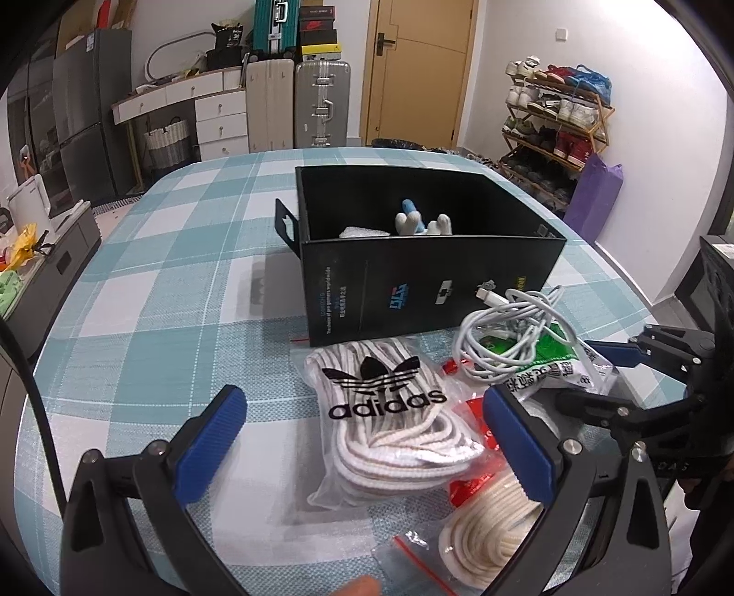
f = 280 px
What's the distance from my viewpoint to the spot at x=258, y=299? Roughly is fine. 0.19 m.
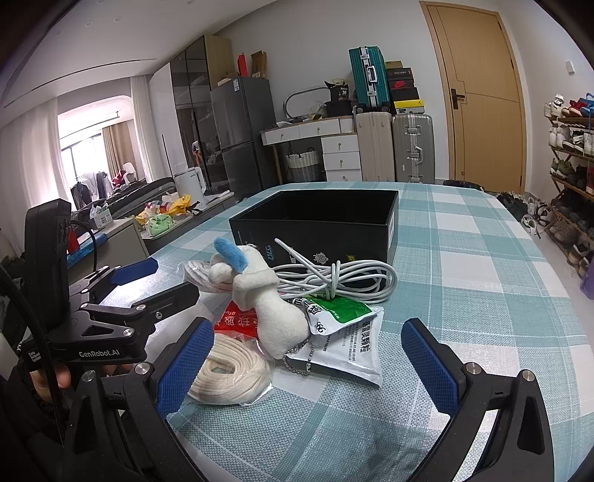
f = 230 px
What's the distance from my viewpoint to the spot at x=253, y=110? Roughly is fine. 1.99 m.
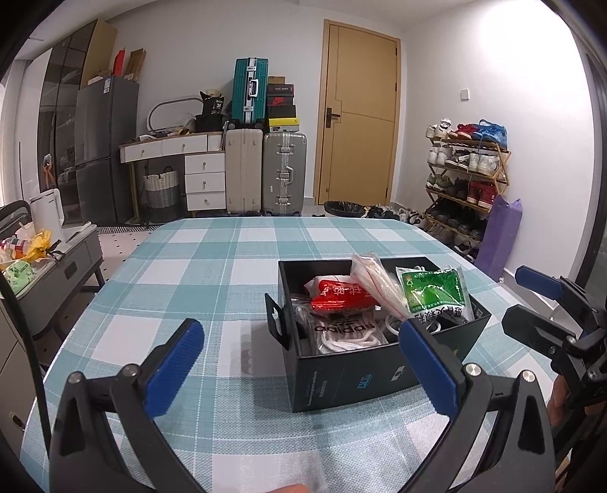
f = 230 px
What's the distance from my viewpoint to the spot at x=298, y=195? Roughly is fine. 1.88 m.
